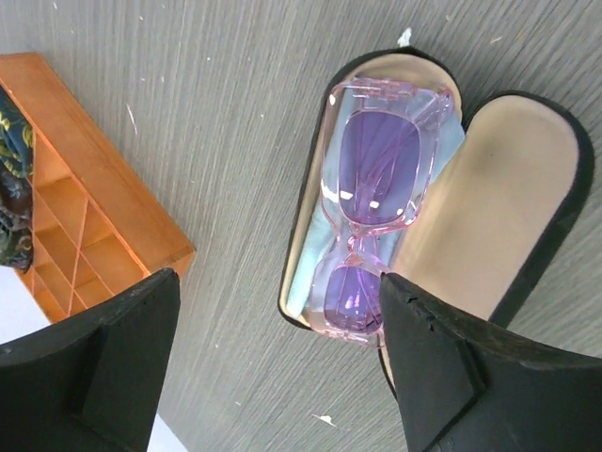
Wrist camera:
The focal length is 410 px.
Q1. What's the z-distance of the spot at 228,79 from the camera?
[a] 13.8 cm
[b] 25.4 cm
A1. [b] 25.4 cm

Q2. whats closer to the camera the spot at 229,318 or the spot at 268,154
[a] the spot at 229,318
[b] the spot at 268,154
A2. [b] the spot at 268,154

Q3. Which sits in front relative to the camera, the spot at 494,174 or the spot at 151,256?
[a] the spot at 151,256
[b] the spot at 494,174
A3. [b] the spot at 494,174

Q4. Straight-line distance, the spot at 153,192 to the spot at 494,174?
[a] 61.7 cm
[b] 13.0 cm
[c] 6.0 cm
[d] 28.4 cm
A4. [d] 28.4 cm

Q5. Depth estimate for the spot at 153,192, please.
[a] 35.6 cm
[b] 18.5 cm
[c] 9.6 cm
[d] 68.7 cm
A5. [a] 35.6 cm

Q6. Could you estimate how far the spot at 239,259 is from the camera?
[a] 14.6 cm
[b] 6.7 cm
[c] 31.8 cm
A6. [c] 31.8 cm

